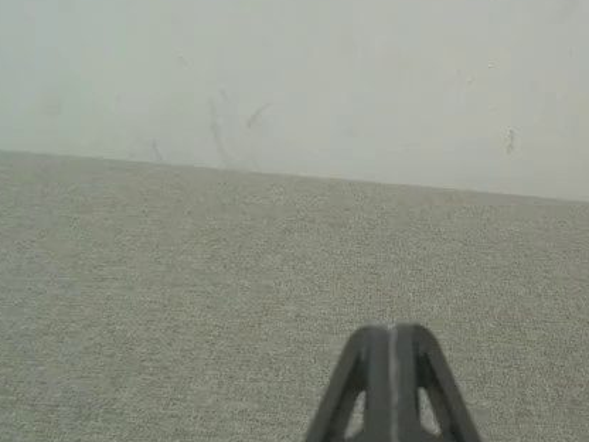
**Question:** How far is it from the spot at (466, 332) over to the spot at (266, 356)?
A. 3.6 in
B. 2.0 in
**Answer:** A

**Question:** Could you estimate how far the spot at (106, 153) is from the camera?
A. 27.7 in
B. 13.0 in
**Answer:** A

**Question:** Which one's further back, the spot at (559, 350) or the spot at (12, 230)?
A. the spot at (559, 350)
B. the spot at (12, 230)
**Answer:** B

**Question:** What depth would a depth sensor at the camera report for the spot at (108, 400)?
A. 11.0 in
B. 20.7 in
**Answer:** A

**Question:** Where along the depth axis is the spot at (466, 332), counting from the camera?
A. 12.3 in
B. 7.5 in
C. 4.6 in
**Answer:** A

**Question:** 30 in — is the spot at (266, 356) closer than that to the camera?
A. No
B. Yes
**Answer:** B

